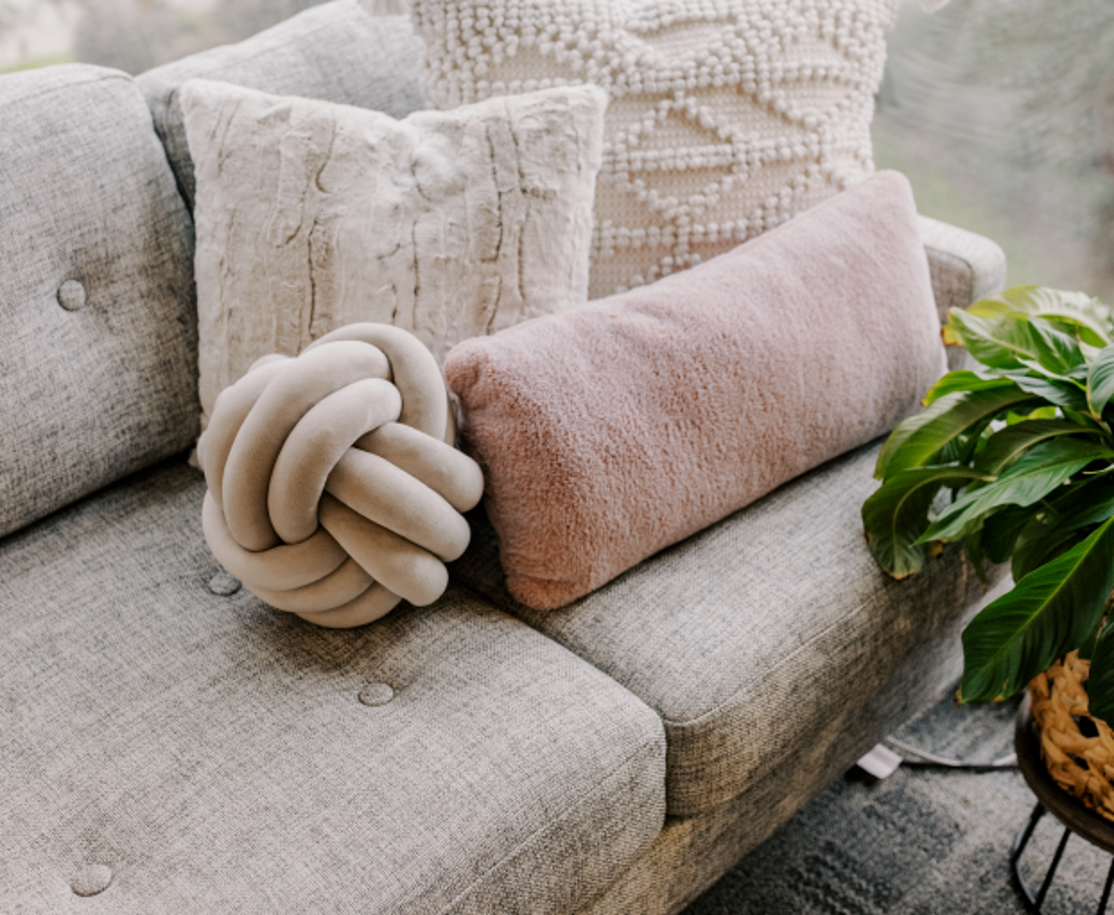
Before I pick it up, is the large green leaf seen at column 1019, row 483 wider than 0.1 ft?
yes
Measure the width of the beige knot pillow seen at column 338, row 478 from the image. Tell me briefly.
Close to 1 ft.
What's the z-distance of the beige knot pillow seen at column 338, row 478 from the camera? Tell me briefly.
Roughly 4 ft.
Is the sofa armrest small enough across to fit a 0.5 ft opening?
yes
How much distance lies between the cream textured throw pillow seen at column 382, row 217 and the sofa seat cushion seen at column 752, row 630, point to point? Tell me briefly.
About 2 ft apart.
